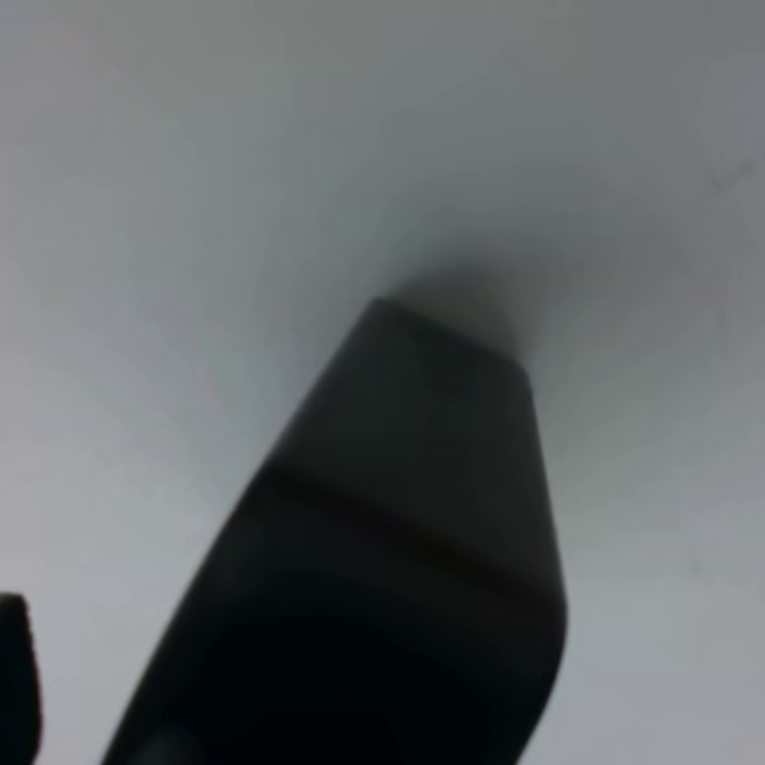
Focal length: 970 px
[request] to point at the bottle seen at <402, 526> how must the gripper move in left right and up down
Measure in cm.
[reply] left by 0.2 centimeters; up by 2.6 centimeters
